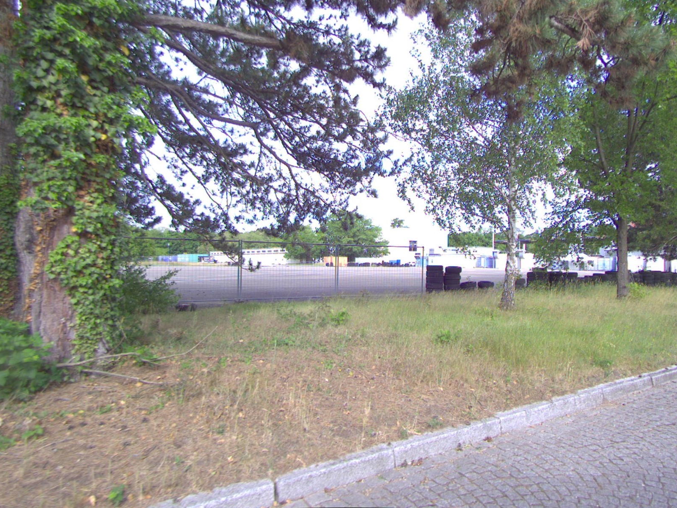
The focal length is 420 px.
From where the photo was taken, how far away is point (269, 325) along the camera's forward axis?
23.0ft

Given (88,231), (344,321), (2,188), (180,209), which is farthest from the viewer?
(180,209)

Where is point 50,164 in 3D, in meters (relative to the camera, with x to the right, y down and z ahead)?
(-2.56, -0.76, 3.80)

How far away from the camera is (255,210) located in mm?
11165

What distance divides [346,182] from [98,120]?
856 centimetres

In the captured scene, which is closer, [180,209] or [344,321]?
[344,321]

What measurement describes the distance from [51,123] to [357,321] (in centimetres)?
543

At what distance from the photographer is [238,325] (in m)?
6.89

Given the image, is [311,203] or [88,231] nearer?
[88,231]

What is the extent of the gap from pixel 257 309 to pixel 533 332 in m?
5.48

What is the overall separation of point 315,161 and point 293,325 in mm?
6397

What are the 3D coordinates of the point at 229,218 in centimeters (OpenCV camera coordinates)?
(-282, -89, 1097)

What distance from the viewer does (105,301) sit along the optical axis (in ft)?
13.8

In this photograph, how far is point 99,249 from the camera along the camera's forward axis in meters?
4.05

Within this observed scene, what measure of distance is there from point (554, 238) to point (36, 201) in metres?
15.4

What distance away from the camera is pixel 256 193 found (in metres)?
10.8

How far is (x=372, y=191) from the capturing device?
1124 cm

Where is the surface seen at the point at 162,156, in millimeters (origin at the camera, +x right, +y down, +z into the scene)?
(-4019, -2127, 9683)

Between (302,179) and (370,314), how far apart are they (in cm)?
438

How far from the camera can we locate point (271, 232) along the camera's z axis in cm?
1243

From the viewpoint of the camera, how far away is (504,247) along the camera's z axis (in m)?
11.1

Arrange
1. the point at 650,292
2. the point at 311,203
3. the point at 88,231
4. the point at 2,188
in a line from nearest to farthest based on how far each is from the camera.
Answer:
the point at 88,231, the point at 2,188, the point at 311,203, the point at 650,292
